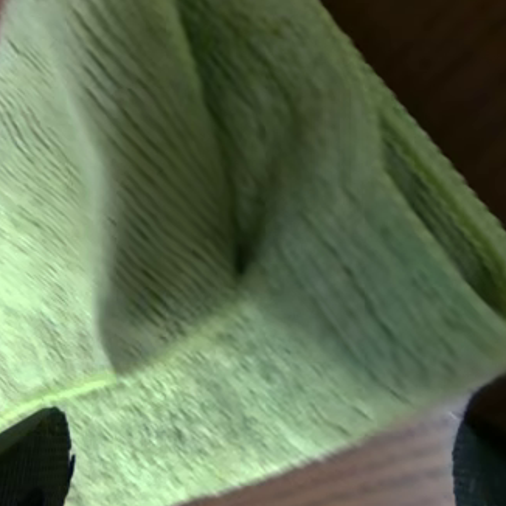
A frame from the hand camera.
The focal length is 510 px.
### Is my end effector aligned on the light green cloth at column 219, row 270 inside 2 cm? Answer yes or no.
no

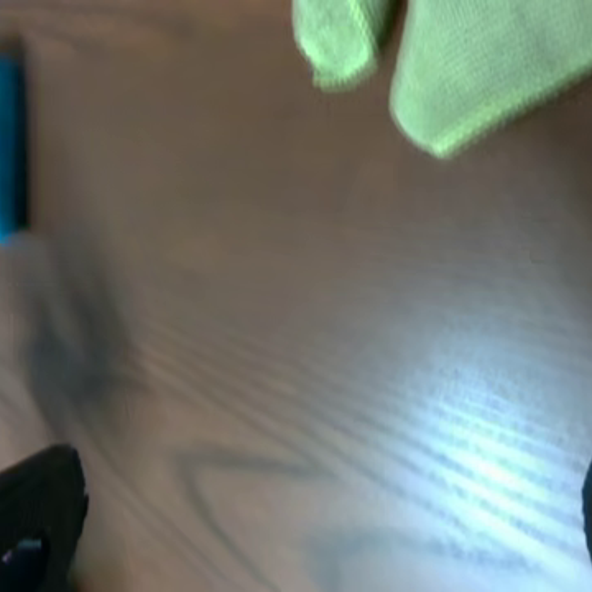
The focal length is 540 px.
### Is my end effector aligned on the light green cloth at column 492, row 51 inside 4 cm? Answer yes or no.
no

